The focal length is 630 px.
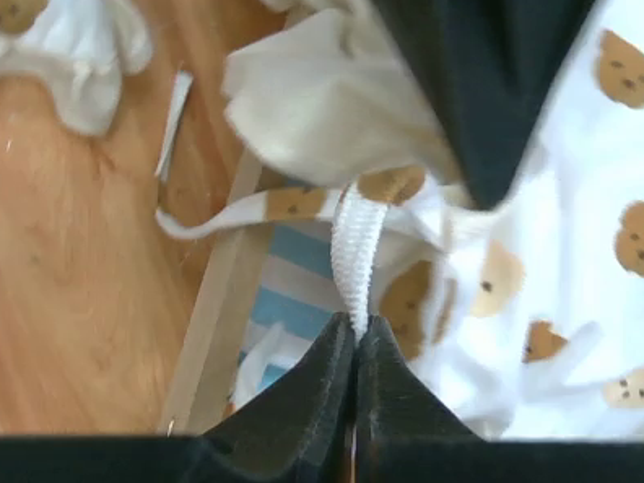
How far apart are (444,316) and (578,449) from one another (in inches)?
6.73

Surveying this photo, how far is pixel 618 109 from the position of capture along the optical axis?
270 millimetres

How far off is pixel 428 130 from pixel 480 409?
0.116 meters

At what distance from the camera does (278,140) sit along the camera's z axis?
0.215 m

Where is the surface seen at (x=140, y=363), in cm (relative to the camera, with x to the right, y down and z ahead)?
(-9.6, 6.6, 35.0)

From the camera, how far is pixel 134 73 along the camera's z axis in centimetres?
37.3

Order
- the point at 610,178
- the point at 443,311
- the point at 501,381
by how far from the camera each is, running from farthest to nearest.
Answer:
1. the point at 610,178
2. the point at 501,381
3. the point at 443,311

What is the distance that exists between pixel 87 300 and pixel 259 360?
0.409ft

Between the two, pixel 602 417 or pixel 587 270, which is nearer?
pixel 587 270

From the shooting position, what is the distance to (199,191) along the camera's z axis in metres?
0.384

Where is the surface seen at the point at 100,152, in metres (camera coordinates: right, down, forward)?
(-0.119, -0.048, 0.356)

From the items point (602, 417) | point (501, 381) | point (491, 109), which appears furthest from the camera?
point (602, 417)

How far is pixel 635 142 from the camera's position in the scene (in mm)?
269

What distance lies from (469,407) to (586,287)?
0.253ft

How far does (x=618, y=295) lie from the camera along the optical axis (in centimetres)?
27.3

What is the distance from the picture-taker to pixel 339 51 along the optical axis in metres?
0.250

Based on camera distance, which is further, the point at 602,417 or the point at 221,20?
the point at 221,20

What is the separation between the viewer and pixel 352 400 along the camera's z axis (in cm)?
10.3

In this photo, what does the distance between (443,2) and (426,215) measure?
5.9cm

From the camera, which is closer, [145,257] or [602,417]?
[602,417]

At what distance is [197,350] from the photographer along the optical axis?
0.840ft

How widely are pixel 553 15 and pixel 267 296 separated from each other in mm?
157

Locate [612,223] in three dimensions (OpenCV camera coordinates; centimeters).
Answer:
(12.9, -0.8, 26.8)
